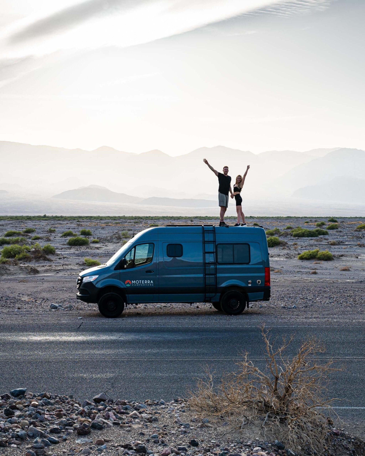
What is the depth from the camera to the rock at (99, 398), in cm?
671.5
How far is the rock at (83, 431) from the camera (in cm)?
551.6
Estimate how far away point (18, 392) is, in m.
6.87
